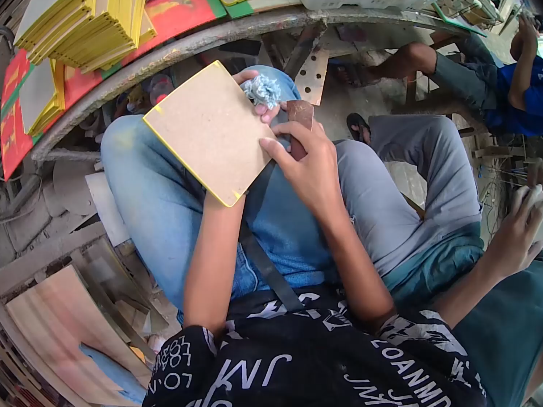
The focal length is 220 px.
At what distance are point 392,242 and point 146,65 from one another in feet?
1.970

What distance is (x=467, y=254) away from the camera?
0.378 m

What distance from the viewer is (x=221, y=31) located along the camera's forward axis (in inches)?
11.44

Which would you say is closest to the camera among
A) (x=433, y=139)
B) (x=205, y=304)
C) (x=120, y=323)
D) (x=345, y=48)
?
(x=205, y=304)

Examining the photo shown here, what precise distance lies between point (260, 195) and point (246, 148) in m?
0.106

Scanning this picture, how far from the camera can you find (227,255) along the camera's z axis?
291 millimetres

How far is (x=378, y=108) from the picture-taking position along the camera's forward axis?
38.15 inches

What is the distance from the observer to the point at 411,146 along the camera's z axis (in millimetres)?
617

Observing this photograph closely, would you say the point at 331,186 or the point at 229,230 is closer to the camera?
the point at 331,186

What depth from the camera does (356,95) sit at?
3.067 ft

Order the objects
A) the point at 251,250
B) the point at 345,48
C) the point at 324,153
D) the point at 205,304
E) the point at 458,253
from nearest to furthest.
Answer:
the point at 324,153 → the point at 205,304 → the point at 251,250 → the point at 458,253 → the point at 345,48

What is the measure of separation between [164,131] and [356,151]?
397 mm

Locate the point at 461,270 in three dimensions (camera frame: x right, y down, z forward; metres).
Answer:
(0.444, 0.147, 0.358)

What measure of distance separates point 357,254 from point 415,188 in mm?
1094

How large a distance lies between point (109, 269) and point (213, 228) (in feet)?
1.732

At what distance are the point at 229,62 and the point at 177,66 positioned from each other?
156 mm

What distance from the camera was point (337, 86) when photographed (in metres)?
0.894

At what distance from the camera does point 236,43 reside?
0.556 meters

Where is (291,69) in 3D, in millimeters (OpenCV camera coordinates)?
(59, -374, 542)

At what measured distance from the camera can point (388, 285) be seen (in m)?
0.439

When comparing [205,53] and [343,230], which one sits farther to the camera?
[205,53]

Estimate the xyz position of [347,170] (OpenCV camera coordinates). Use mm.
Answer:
(168, -73, 471)

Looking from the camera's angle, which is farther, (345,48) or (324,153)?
(345,48)
